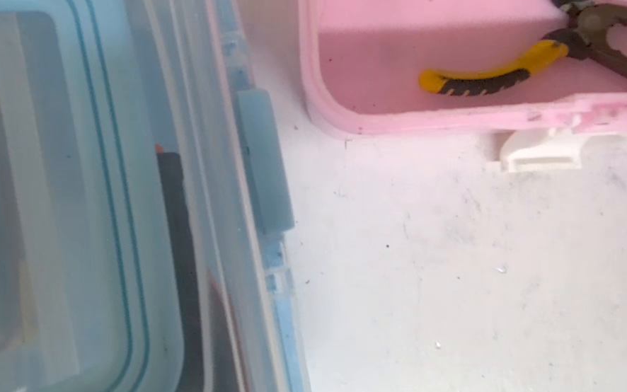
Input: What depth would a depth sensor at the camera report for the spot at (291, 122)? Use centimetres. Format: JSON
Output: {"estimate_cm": 25.1}
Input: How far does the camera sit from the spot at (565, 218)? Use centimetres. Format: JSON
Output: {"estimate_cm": 26.6}
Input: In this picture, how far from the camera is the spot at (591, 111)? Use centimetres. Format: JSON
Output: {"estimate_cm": 21.0}
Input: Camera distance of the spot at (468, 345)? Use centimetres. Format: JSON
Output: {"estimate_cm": 25.7}
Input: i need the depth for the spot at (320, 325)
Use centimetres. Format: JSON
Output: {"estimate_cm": 25.0}
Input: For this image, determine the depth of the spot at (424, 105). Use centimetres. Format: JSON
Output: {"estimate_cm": 25.8}
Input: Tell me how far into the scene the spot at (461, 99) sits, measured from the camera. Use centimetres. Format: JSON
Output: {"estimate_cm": 26.0}
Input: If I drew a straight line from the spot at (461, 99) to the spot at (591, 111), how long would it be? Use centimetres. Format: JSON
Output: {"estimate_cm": 6.7}
